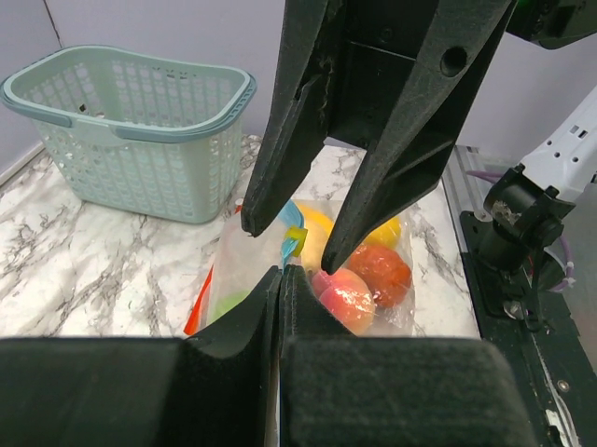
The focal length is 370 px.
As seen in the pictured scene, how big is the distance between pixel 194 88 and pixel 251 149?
16.4 centimetres

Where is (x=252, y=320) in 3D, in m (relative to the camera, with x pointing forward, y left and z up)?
(0.088, 0.012, -0.022)

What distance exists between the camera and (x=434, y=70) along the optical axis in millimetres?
114

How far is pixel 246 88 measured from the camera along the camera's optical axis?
0.486 m

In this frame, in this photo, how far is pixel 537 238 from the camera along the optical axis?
0.435 meters

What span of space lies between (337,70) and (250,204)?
70 mm

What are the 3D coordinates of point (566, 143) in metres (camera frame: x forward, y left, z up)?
(0.399, -0.292, 0.093)

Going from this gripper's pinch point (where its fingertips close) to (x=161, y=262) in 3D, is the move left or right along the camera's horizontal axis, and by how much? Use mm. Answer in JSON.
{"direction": "left", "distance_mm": 180}

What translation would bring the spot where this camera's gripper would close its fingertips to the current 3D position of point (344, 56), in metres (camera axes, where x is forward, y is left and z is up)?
(0.006, -0.025, 0.092)

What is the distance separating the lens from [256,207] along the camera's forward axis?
135 millimetres

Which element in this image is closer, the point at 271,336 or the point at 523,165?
the point at 271,336

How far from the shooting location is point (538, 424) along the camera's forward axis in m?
0.378

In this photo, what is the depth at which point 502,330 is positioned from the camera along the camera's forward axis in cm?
45.3

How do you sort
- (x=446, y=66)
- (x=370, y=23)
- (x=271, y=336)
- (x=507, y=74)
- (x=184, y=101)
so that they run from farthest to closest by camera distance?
(x=507, y=74) → (x=184, y=101) → (x=370, y=23) → (x=446, y=66) → (x=271, y=336)

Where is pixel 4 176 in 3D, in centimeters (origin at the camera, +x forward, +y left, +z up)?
(58.0, 47.7, 8.3)

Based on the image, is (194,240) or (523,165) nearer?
(523,165)

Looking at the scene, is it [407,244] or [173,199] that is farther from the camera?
[407,244]

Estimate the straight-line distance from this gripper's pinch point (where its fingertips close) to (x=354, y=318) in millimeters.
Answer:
254

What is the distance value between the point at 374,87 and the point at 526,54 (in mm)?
607

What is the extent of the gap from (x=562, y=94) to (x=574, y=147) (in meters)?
0.337

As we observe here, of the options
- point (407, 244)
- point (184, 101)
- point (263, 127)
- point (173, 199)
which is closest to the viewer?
point (173, 199)

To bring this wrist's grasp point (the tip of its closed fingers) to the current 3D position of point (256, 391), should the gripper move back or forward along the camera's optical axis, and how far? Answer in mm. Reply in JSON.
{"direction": "back", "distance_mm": 93}

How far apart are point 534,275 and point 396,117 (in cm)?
49.7

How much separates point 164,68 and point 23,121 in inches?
11.31

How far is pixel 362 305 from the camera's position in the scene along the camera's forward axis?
1.287 ft

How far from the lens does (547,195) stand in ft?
1.351

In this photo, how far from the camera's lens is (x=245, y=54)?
2.173ft
